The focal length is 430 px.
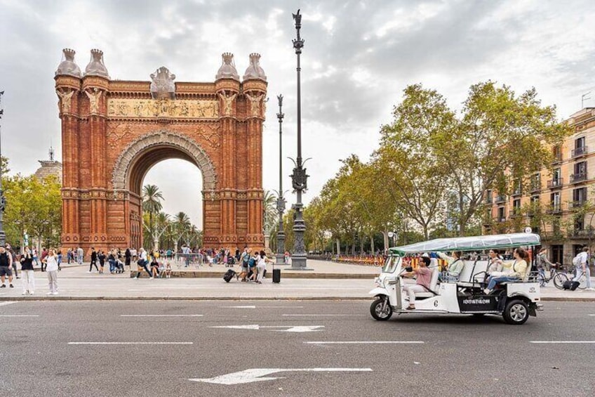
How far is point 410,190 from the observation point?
127 ft

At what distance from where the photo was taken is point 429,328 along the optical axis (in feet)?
31.7

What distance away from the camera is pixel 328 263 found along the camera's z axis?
4625 centimetres

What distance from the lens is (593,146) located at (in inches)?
1622

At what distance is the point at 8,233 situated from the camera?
60.8 m

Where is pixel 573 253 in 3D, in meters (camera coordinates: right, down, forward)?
(28.76, 5.70, 44.44)

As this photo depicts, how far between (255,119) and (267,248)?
557 inches

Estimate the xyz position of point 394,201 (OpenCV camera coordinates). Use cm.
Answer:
(838, 24, 3681)

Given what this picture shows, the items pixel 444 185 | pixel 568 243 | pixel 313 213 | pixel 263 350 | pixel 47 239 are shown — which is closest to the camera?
pixel 263 350

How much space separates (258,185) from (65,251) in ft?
61.3

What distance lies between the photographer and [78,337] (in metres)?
8.60

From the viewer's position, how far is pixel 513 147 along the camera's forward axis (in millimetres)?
27188

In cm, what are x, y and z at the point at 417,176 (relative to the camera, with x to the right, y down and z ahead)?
(952, -178, 3375)

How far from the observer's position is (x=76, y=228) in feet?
130

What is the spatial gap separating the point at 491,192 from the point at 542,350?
54.9m

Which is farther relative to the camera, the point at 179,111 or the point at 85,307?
the point at 179,111

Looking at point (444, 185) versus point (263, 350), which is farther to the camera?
point (444, 185)

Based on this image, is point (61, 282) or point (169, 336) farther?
point (61, 282)

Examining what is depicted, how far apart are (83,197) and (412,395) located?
1607 inches

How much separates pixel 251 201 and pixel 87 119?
1721 centimetres

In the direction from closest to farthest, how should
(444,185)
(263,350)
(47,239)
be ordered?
(263,350), (444,185), (47,239)

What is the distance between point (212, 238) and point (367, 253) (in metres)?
36.0

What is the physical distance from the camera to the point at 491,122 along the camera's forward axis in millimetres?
26703
